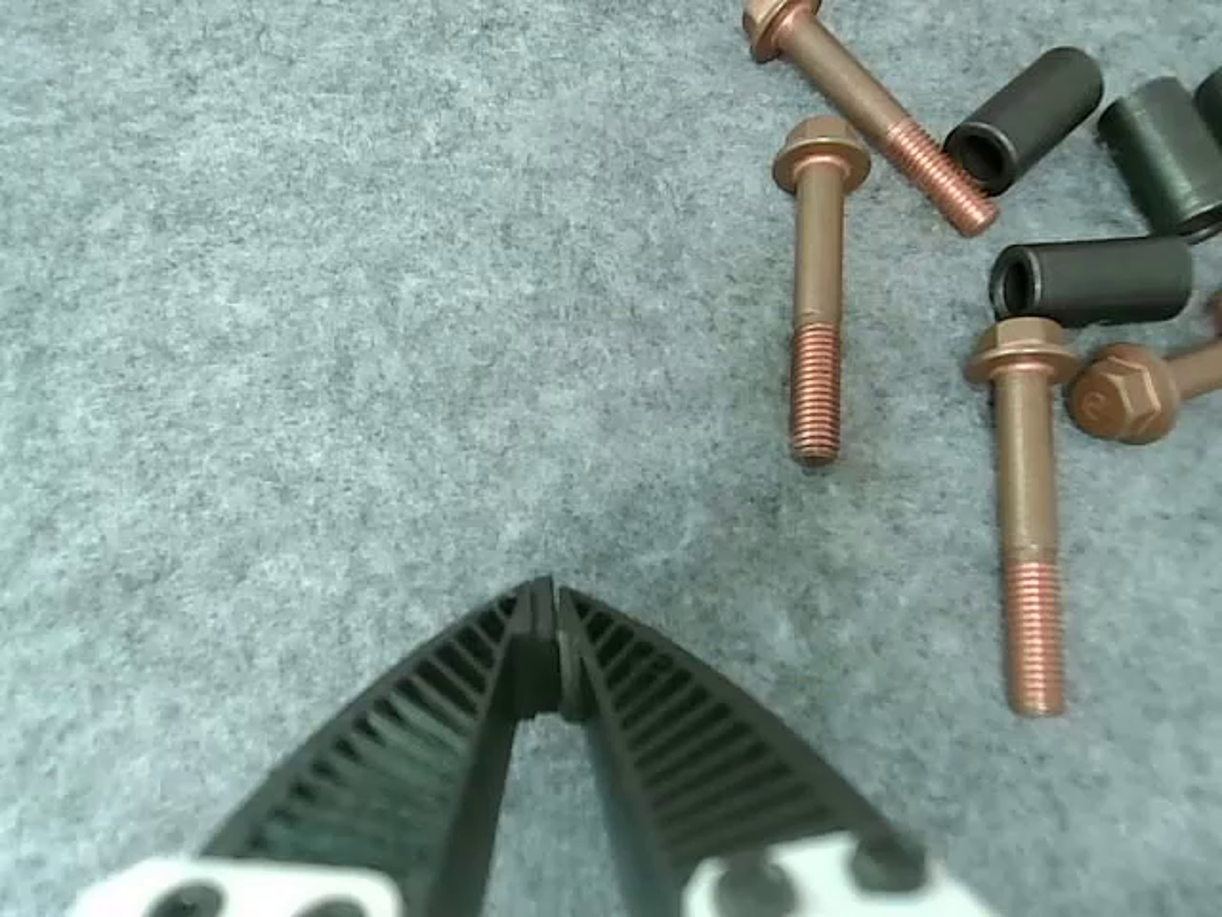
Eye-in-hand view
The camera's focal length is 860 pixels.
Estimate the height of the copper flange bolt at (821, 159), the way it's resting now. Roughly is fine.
16 millimeters.
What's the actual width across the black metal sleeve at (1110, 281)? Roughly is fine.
17 millimeters.
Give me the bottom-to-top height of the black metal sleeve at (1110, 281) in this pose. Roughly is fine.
17 millimeters.
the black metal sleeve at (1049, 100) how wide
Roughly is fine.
17 millimeters.
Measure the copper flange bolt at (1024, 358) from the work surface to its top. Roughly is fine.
16 millimeters.
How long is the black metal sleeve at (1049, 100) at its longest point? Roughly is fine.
36 millimeters.
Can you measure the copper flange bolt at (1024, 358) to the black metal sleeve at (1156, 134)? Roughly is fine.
67 millimeters.
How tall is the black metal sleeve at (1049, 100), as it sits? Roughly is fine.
17 millimeters.
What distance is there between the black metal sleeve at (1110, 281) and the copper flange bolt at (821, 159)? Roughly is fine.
62 millimeters.
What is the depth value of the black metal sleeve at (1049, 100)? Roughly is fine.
188 millimeters.
